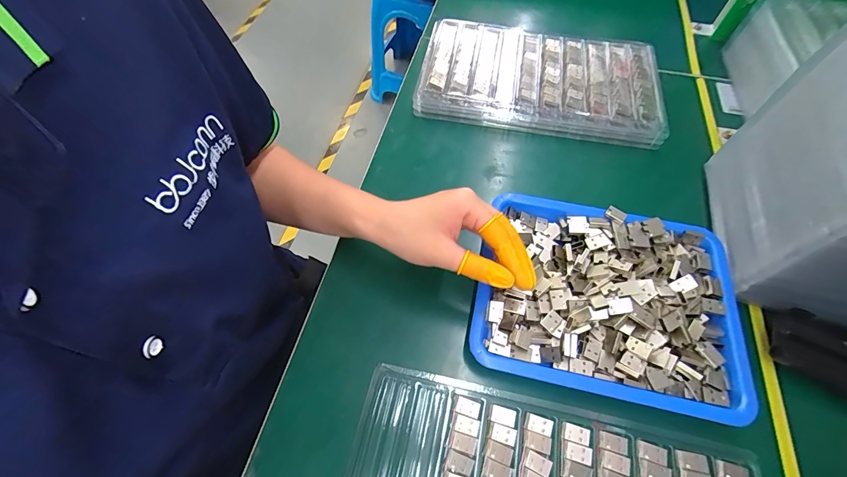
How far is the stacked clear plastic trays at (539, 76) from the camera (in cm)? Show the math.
Opposite edges: (421, 66), (662, 100)
Actual size: about 31.8 cm
Size in the image = sqrt((662 - 421)^2 + (100 - 66)^2) = 243 px
Focal length: about 360 px
Depth = focal length * actual size / size in the image = 360 * 31.8 / 243 = 47.1 cm
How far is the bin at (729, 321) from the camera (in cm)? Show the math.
Opposite edges: (469, 326), (755, 384)
Actual size: about 25.4 cm
Size in the image = sqrt((755 - 469)^2 + (384 - 326)^2) = 292 px
Depth = focal length * actual size / size in the image = 360 * 25.4 / 292 = 31.3 cm
